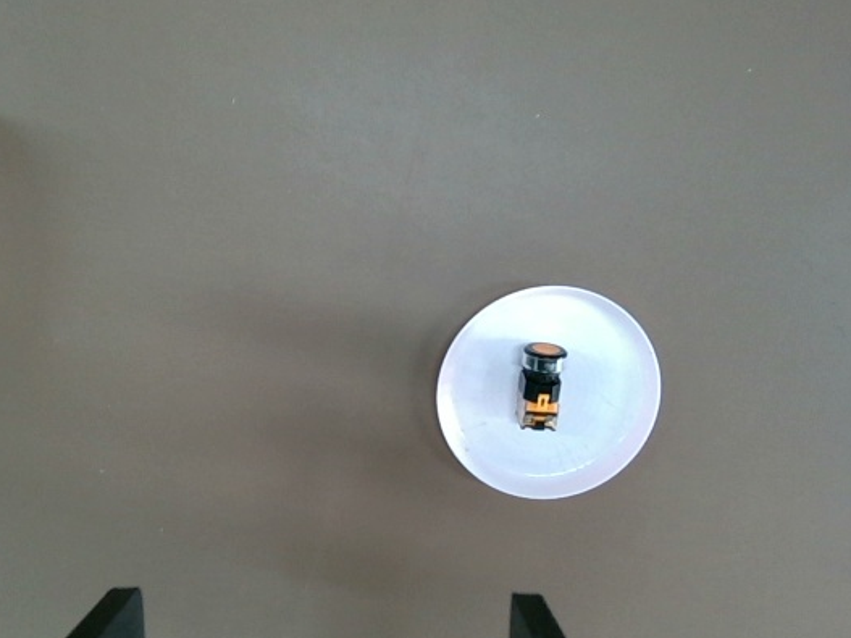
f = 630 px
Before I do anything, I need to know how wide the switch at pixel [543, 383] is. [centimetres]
3.1 centimetres

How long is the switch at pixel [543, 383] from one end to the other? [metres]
0.070 metres

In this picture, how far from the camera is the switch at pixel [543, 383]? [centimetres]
49.8 centimetres

